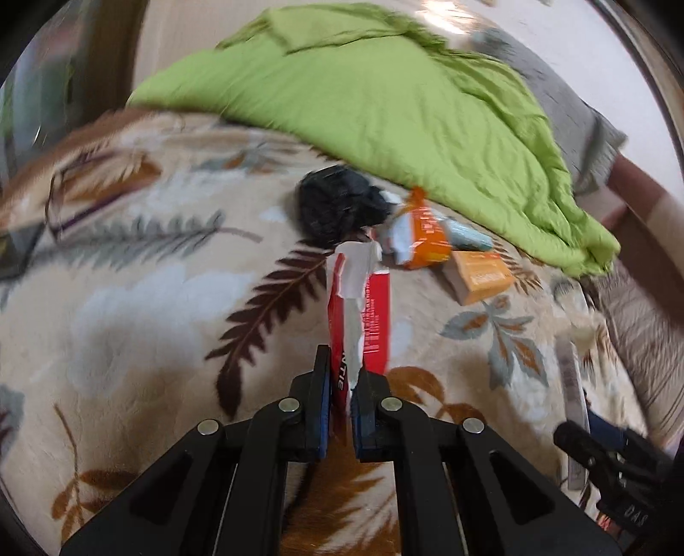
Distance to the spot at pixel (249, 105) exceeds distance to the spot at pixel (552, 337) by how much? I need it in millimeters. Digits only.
85

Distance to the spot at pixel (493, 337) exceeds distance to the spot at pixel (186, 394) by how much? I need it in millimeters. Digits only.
125

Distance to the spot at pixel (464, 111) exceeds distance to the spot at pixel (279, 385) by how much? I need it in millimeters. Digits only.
323

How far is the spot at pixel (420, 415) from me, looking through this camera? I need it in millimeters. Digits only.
69

